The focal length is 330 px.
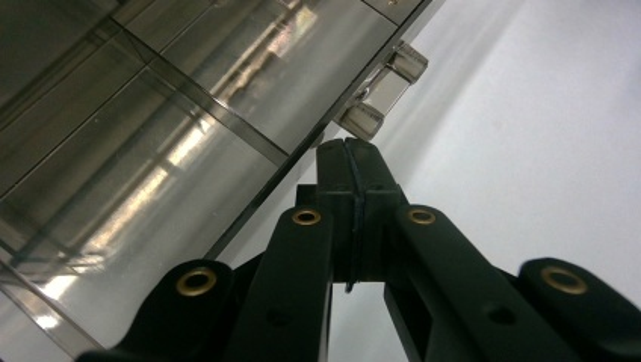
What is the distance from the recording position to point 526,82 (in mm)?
169

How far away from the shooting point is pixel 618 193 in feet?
0.517

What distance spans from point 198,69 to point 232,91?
1.9 cm

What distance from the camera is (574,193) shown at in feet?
0.511

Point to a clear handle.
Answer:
(377, 98)

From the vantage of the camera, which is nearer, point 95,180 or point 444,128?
point 95,180

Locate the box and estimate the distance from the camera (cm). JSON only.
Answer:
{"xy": [153, 114], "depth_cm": 14.9}

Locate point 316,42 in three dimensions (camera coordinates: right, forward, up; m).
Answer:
(-0.002, 0.165, 0.070)

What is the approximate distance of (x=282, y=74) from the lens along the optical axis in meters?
0.159

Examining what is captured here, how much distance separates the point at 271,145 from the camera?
151 mm

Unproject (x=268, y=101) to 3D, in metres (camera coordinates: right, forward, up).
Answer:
(-0.025, 0.156, 0.038)

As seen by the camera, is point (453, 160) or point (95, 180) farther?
point (453, 160)

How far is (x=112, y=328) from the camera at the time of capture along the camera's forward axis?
0.414 feet

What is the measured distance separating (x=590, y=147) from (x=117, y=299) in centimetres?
22.8

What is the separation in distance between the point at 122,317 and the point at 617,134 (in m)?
0.245

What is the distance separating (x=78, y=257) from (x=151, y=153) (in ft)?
0.163

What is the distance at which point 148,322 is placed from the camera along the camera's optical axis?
0.052 meters

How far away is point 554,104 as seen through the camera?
16.7 centimetres

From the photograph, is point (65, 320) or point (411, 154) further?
point (411, 154)
